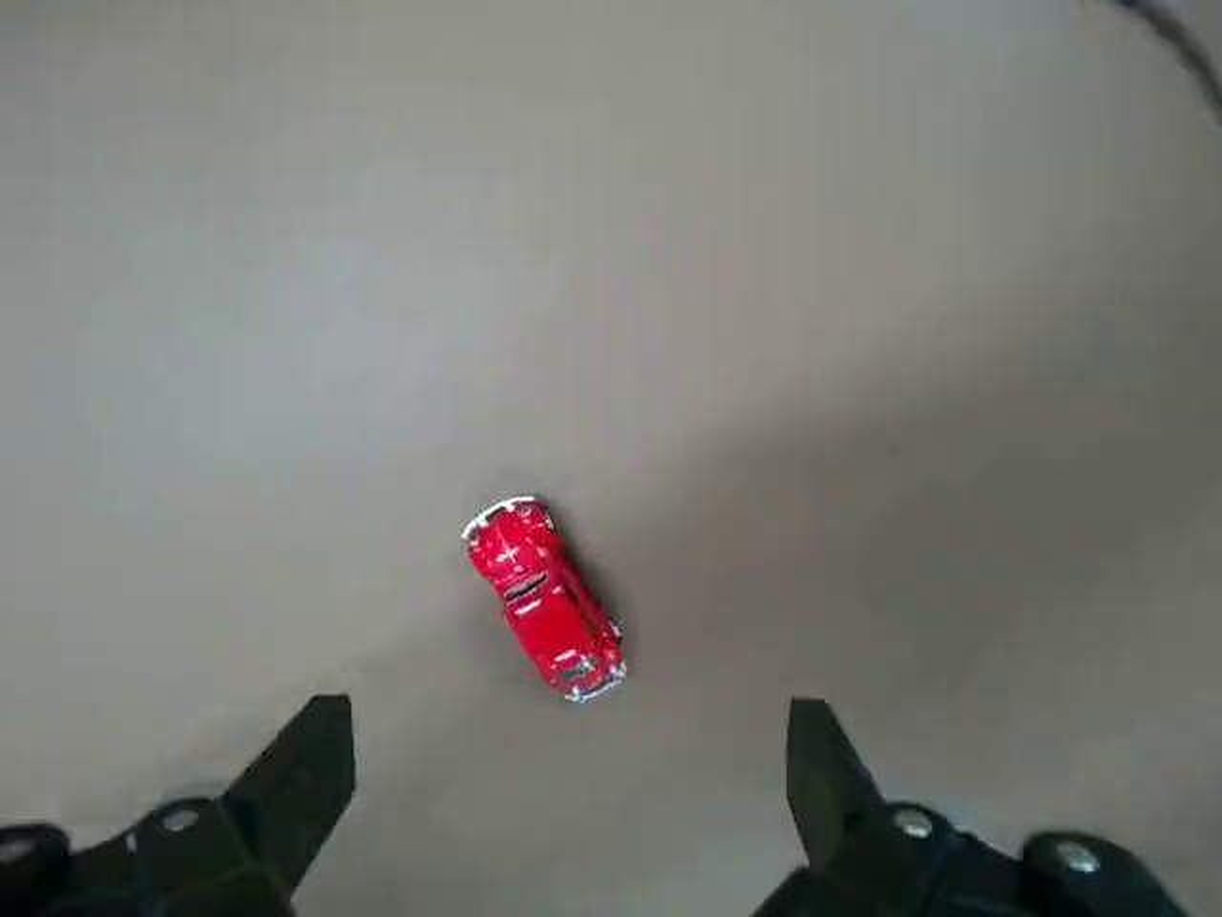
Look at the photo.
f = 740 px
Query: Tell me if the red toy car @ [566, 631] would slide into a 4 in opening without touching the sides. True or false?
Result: True
